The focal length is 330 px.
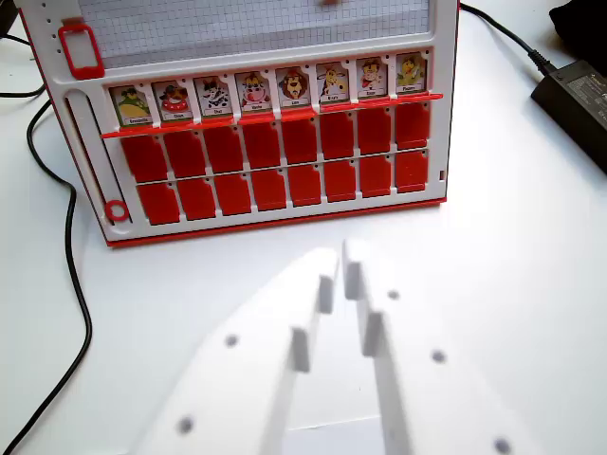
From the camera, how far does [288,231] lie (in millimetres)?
302

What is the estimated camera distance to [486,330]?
258mm

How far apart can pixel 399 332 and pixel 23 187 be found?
400 millimetres

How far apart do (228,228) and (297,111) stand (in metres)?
0.121

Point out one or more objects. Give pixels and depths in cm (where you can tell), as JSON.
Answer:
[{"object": "black cable", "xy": [68, 247]}, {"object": "black power brick", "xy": [579, 100], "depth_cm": 31.8}, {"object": "white table", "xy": [512, 247], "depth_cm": 28.8}, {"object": "red-and-white game board", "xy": [86, 161], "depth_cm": 26.4}, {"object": "grey gridded panel", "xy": [256, 24], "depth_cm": 23.9}]

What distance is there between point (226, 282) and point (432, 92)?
0.232 meters

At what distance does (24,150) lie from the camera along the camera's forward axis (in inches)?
13.55

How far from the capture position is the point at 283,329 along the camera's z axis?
0.066 meters

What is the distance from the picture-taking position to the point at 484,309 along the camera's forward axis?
0.265 m

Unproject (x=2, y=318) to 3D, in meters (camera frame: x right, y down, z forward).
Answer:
(-0.254, 0.088, 0.273)

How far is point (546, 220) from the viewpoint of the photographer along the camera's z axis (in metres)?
0.298

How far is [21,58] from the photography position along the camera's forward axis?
1.316 ft

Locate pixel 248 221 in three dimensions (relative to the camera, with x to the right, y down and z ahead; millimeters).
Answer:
(-50, 6, 295)

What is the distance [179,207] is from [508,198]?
0.301 metres

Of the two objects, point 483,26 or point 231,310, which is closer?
point 231,310

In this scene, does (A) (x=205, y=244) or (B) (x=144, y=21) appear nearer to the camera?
(B) (x=144, y=21)

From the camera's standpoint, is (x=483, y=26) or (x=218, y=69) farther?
(x=483, y=26)

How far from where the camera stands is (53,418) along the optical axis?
0.792ft
